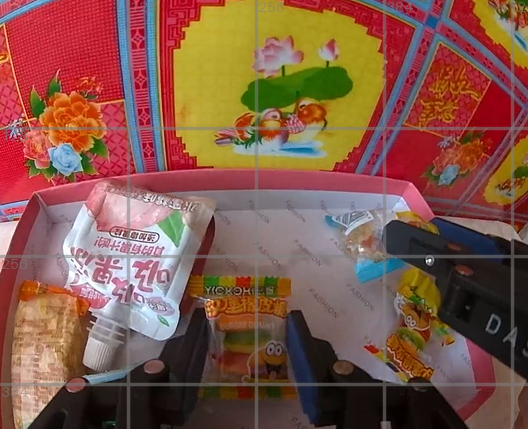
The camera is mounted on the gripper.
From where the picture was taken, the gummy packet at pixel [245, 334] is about 103 mm away.
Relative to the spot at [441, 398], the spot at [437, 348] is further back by 82 mm.
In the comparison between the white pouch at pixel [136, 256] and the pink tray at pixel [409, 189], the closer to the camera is the white pouch.
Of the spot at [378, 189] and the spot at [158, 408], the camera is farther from the spot at [378, 189].
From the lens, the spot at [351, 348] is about 129 mm away.
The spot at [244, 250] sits 158 mm from the camera.
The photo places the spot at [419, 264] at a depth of 109 mm.
